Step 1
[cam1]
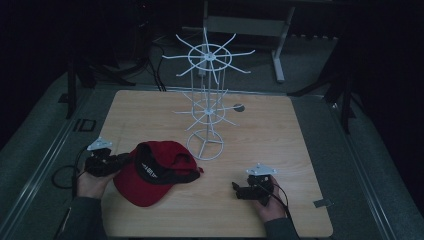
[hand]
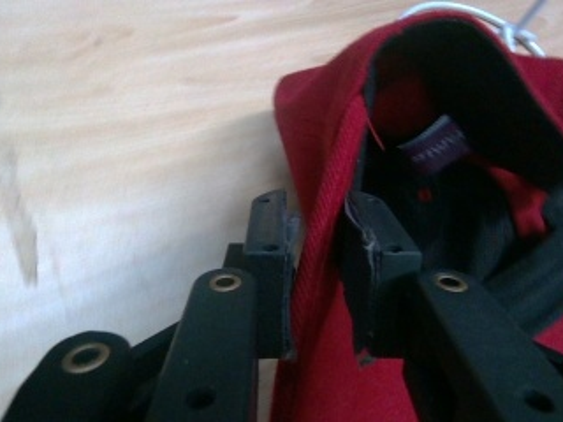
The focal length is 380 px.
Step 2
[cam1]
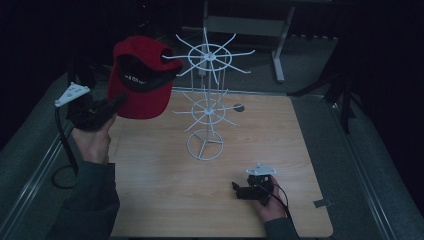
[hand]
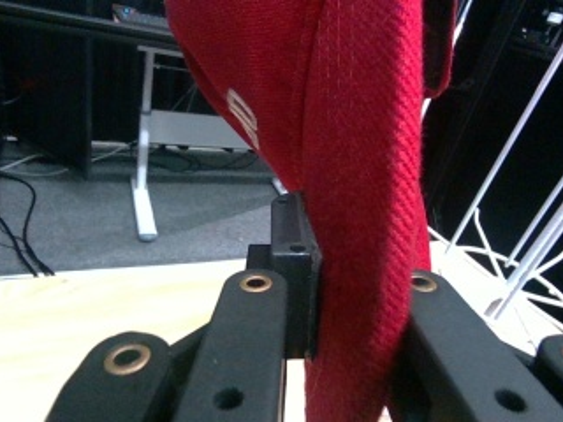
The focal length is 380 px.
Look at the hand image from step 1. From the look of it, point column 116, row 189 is eighteen centimetres from the camera.
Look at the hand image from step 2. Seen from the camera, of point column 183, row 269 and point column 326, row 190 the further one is point column 183, row 269.
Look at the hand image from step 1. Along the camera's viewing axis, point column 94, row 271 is sixteen centimetres out.
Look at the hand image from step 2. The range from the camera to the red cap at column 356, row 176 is seven centimetres.
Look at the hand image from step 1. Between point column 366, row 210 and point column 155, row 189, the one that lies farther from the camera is point column 155, row 189.
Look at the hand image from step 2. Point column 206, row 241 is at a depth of one hundred fifty-six centimetres.
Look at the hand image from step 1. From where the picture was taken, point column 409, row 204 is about twenty-one centimetres away.
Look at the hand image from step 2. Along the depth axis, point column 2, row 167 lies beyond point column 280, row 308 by one hundred fifty-seven centimetres.
